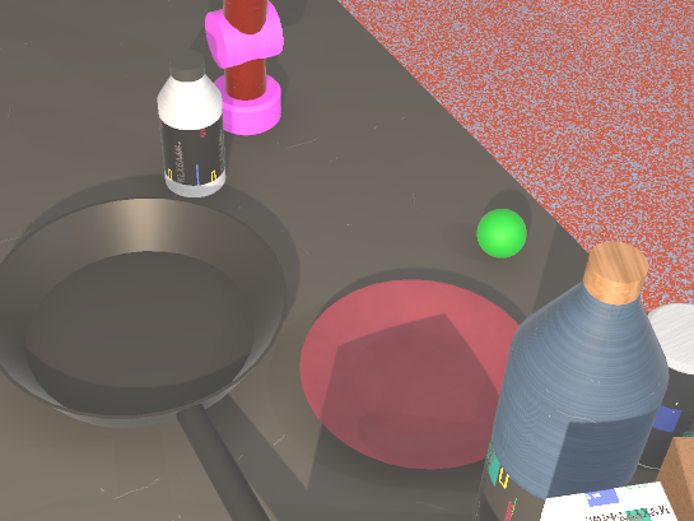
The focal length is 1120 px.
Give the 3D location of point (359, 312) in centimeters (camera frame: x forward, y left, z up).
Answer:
(93.3, -1.1, -4.3)

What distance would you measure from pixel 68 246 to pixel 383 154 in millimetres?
322

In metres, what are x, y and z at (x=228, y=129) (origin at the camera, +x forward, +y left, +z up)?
(1.108, 0.117, 0.130)

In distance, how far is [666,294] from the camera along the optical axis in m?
2.25

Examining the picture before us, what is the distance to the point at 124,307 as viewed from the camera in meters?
0.94

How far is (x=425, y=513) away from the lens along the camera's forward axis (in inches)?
32.19

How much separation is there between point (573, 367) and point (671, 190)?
2.00m

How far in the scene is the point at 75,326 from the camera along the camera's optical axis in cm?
92.5

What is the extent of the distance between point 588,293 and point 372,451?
0.997 feet

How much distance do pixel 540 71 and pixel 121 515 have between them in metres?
2.17

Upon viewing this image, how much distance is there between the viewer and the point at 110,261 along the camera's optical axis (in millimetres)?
978

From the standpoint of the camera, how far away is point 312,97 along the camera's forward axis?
116.1 cm

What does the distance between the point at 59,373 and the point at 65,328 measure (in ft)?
0.16

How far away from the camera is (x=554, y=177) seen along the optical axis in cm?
249.2

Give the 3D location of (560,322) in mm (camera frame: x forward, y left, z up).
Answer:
(591, -113, -33)

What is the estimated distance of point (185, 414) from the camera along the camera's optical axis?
0.82 meters

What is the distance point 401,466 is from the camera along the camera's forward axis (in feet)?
2.77

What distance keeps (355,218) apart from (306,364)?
0.651 feet
